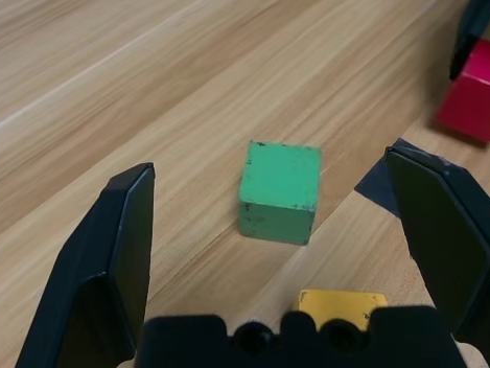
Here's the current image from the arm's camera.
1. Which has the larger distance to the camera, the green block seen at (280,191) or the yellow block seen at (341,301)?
The green block is the more distant one.
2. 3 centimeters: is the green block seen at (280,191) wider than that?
Yes
